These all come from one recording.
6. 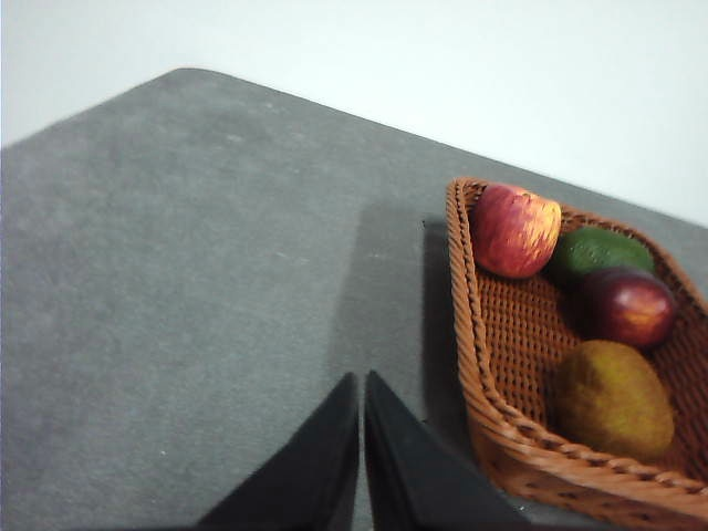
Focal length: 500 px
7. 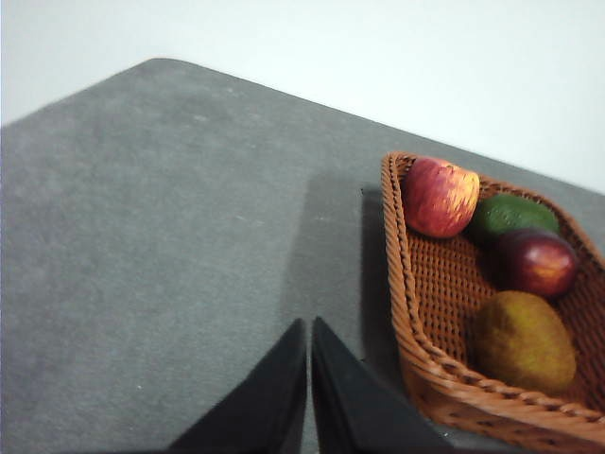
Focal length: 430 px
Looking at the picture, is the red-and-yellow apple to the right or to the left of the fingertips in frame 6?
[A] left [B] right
B
